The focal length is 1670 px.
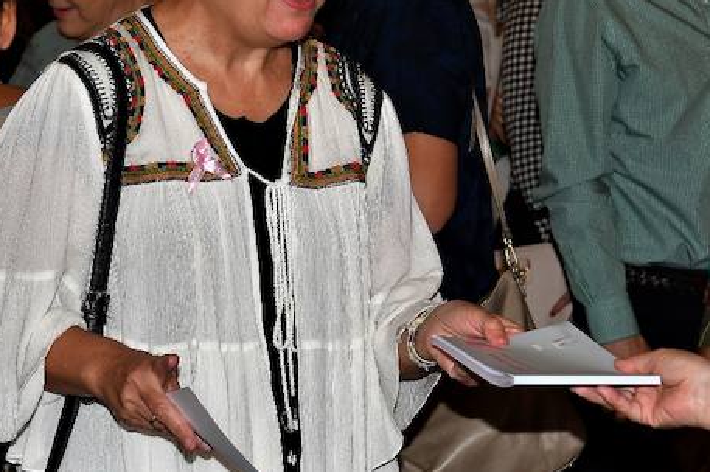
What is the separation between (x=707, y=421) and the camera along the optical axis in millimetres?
2482

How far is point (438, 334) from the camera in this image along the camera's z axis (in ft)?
8.48

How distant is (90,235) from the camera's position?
2433 millimetres

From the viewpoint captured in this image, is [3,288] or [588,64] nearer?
[3,288]

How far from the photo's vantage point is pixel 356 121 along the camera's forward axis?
267 cm

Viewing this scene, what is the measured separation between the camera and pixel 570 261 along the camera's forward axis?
3.98 metres

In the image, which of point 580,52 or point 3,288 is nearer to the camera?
point 3,288

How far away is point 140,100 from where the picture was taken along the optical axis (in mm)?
2466

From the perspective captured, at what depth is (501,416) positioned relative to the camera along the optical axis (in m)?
3.44

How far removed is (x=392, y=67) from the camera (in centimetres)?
335

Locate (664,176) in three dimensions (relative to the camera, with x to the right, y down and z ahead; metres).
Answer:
(0.74, -0.14, 4.04)

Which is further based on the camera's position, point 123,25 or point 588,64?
point 588,64

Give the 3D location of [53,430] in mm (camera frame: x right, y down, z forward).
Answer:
(-453, 293, 2508)

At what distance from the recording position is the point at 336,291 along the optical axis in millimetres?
2568

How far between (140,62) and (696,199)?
1917mm

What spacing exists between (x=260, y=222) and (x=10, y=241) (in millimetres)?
371

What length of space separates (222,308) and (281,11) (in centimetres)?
46

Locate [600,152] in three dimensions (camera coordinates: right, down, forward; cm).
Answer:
(59, -20, 405)

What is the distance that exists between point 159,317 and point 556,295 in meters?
1.94

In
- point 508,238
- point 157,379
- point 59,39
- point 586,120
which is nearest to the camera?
point 157,379

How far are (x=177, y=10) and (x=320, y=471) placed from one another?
29.4 inches

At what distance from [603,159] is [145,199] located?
1.86 m

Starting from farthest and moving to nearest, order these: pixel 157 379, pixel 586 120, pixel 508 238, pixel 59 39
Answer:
pixel 59 39 > pixel 586 120 > pixel 508 238 > pixel 157 379
